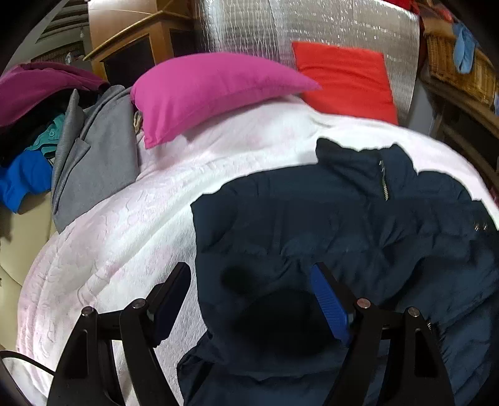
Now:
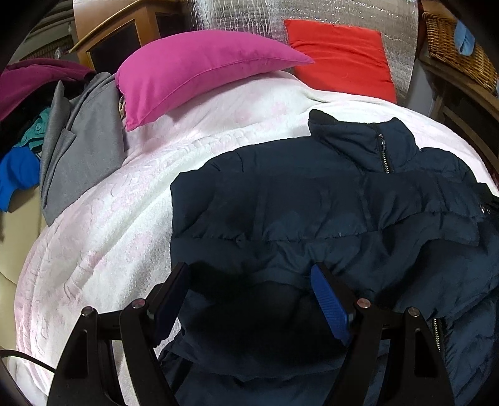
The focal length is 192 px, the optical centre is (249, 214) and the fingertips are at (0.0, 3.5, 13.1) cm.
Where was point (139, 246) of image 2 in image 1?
[159, 259]
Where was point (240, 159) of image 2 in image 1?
[256, 183]
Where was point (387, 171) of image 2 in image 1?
[387, 196]
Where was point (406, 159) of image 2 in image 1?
[404, 183]
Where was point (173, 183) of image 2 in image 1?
[194, 203]
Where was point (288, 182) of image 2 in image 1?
[301, 207]
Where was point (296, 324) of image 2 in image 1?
[309, 327]
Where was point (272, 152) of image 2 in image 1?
[284, 178]
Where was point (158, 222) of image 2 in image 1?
[177, 238]
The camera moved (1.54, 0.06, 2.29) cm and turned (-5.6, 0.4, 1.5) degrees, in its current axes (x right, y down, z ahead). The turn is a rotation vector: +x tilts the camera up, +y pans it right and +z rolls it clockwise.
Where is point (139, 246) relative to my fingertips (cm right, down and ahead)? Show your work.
Same point in image 1: (159, 259)
Lens distortion: too large to triangulate
Depth by eye ≈ 18.6 cm
Right of the camera ≈ -12.2 cm
Down from the camera ≈ 3.5 cm
From the fingertips = (right, down, depth) - fingertips = (-12.2, 3.5, 18.6) - (0.0, 3.5, 13.1) = (-12.2, 0.0, 5.5) cm
Between the fingers? no
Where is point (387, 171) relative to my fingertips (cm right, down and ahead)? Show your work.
Same point in image 1: (387, 196)
Lens distortion: too large to triangulate
Depth by eye ≈ 18.4 cm
Right of the camera ≈ 16.8 cm
Down from the camera ≈ -5.2 cm
From the fingertips = (right, down, depth) - fingertips = (16.8, -5.2, 18.4) - (0.0, 3.5, 13.1) = (16.8, -8.7, 5.3) cm
Between the fingers? no
